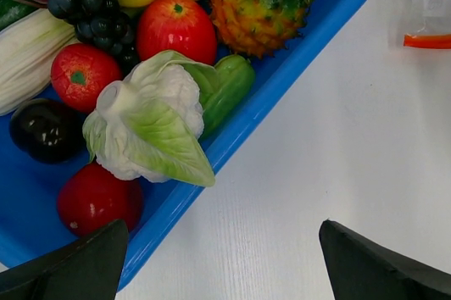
Is the gripper to the left of the pineapple in the image?

Yep

What lateral offset separates the larger red fruit at 94,197 from the gripper's fingertips?

0.115 m left

How far past the fingertips, in the pointing direction, is the larger red fruit at 94,197?

0.093 m

